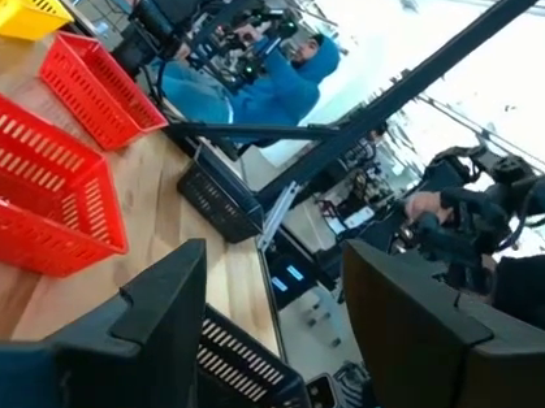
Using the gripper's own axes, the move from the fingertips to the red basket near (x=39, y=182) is 186 mm to the left, 64 mm down and 242 mm forward.
